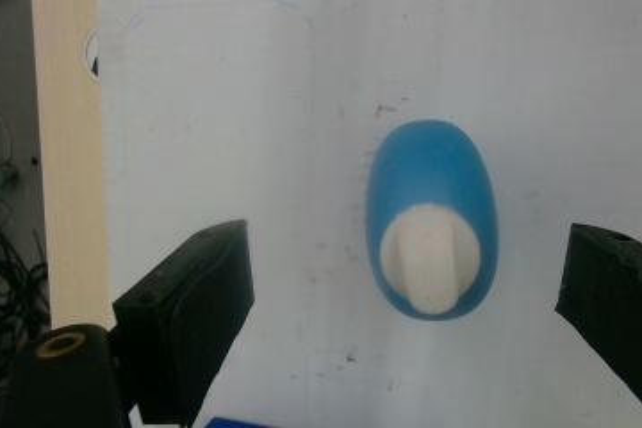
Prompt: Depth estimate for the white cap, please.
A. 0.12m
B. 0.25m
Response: A

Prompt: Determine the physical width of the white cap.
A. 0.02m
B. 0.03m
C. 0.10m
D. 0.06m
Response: B

